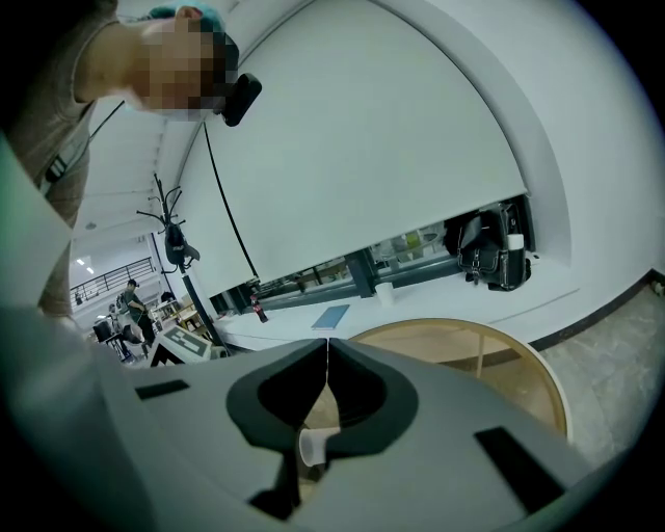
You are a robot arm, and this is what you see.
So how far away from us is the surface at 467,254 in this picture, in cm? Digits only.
53.0
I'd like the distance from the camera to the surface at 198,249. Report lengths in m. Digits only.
1.782
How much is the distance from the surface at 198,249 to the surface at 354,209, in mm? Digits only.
2185
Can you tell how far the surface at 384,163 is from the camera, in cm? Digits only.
59.1
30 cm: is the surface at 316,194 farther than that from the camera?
yes
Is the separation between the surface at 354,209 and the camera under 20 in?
no
